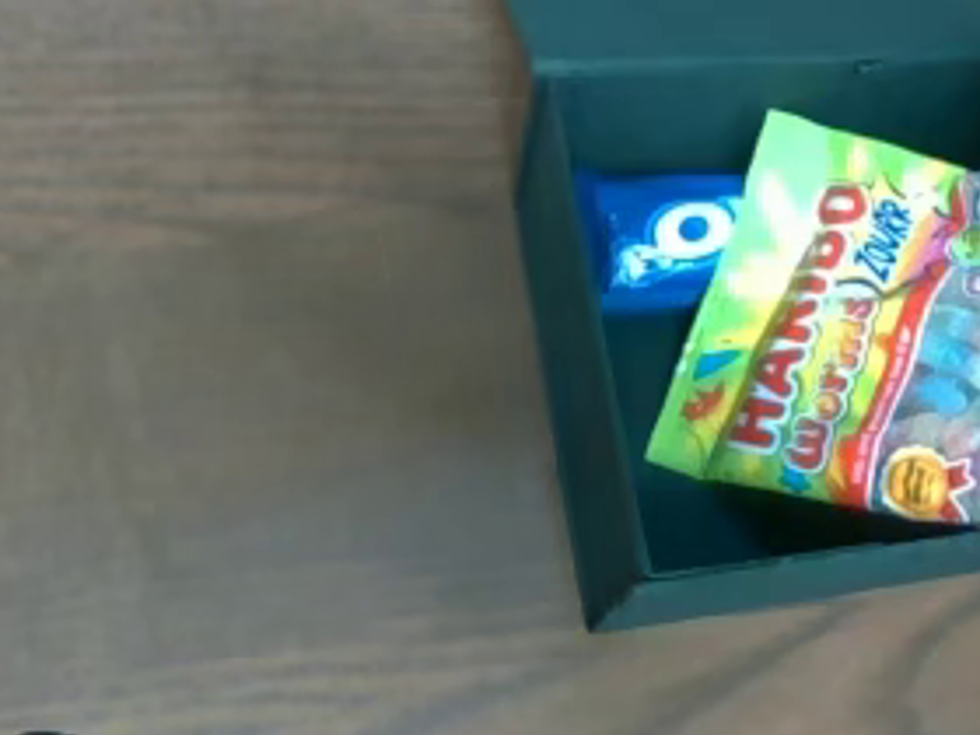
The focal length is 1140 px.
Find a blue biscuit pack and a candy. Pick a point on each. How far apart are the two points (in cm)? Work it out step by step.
Blue biscuit pack: at (659, 215), depth: about 42.4 cm
Candy: at (946, 358), depth: about 36.9 cm
Offset in the image plane: about 10.6 cm
Depth offset = 42.4 - 36.9 = 5.5 cm
Distance = sqrt(offset in the image plane^2 + depth offset^2) = sqrt(10.6^2 + 5.5^2) = 11.9 cm
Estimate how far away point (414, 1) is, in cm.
48.7
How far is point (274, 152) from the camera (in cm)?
44.8
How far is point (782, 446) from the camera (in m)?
0.395
